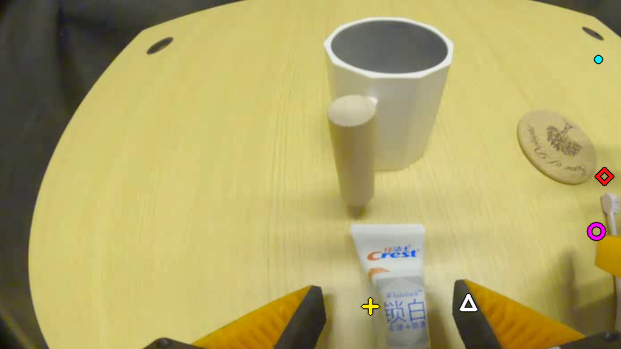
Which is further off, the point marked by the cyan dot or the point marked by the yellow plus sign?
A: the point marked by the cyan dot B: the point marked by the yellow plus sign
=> A
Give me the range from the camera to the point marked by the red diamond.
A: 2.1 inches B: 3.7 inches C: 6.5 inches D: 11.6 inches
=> C
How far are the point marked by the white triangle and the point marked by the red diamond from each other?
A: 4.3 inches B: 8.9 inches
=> B
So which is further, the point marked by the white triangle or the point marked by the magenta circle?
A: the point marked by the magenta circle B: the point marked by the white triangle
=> A
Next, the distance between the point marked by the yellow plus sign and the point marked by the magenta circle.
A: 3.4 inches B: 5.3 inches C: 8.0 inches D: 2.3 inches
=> C
